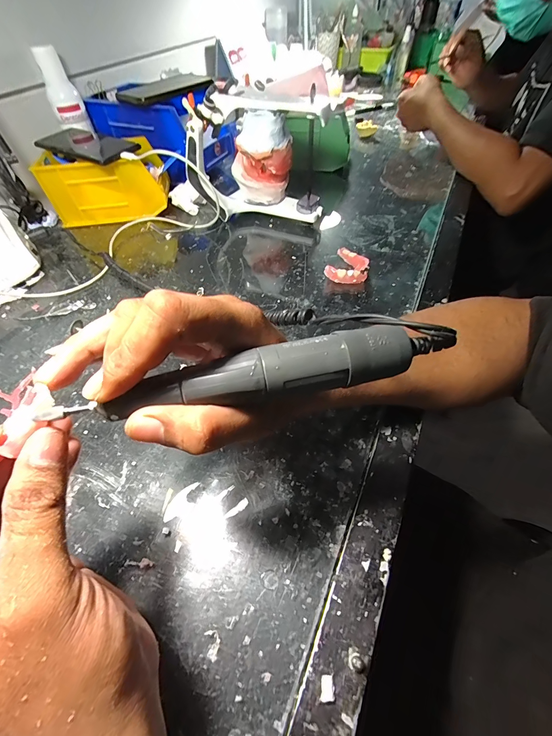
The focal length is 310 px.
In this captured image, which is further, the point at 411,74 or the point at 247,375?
the point at 411,74

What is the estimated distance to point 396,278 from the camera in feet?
1.285

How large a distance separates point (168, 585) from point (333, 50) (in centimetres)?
159.3

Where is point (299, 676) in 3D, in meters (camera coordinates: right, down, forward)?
(0.014, 0.177, 0.179)

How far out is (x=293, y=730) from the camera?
16.6cm

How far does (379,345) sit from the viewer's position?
0.147m

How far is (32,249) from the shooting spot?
0.426 m

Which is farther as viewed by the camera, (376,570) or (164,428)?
(376,570)

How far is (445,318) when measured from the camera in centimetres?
25.9

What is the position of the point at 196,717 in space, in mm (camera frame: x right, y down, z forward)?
(-43, 189, 168)

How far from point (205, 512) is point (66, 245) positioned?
44.1 cm

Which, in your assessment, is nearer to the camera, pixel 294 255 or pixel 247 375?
pixel 247 375

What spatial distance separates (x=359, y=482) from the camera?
0.804 ft

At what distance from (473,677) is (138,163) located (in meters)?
0.702

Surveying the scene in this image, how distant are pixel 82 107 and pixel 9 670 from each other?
709 mm

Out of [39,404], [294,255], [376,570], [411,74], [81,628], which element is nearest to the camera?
[81,628]

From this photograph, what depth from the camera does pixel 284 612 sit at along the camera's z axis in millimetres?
195

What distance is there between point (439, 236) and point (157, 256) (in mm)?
407

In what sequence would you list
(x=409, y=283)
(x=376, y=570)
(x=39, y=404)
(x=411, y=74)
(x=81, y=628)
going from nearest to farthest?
(x=81, y=628) < (x=39, y=404) < (x=376, y=570) < (x=409, y=283) < (x=411, y=74)

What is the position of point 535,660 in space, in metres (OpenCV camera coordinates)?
(0.199, 0.224, 0.239)

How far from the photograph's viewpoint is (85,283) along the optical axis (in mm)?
406

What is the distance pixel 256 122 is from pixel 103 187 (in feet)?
0.812

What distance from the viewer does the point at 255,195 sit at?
46.4 cm
